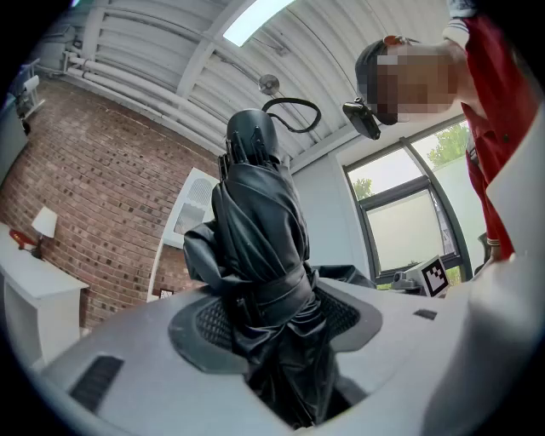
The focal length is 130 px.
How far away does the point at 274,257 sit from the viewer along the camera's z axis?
0.253 feet

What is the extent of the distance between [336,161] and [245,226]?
1.865 metres

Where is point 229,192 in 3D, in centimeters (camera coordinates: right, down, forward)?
(-3.0, -1.7, 8.3)

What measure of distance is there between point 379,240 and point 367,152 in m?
1.223

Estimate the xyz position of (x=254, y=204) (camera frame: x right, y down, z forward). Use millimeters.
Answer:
(-12, -8, 80)

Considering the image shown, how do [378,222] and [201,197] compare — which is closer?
[201,197]

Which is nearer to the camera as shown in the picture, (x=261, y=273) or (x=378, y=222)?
(x=261, y=273)

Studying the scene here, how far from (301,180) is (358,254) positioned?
4.325 ft

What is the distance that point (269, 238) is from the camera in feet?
0.260

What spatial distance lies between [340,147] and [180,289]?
2486 mm

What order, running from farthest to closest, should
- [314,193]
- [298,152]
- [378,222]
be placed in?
[298,152] > [314,193] > [378,222]

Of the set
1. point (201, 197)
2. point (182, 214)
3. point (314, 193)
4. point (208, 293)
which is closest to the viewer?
point (208, 293)

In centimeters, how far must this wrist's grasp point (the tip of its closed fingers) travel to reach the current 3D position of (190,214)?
102.6

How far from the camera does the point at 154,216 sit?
0.924m

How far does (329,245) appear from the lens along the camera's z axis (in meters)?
1.256

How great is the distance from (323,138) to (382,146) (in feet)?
2.850

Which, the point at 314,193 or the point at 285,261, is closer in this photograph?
the point at 285,261

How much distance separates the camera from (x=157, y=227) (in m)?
0.922

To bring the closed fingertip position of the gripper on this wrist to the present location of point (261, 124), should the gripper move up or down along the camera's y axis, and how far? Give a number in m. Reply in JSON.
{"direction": "up", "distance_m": 0.132}

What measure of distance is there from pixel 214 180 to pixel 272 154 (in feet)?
4.001

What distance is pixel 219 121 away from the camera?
3.879 feet

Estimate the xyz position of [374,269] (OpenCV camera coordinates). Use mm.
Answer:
(993, 518, 1036)

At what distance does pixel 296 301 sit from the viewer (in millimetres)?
77

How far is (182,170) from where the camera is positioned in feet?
4.002

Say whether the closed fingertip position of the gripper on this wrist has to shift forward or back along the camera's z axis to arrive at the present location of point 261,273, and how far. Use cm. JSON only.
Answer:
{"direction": "back", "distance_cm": 3.3}

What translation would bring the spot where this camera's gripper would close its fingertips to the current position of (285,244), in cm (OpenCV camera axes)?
(0.0, -3.6, -2.8)

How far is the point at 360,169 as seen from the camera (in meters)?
1.574
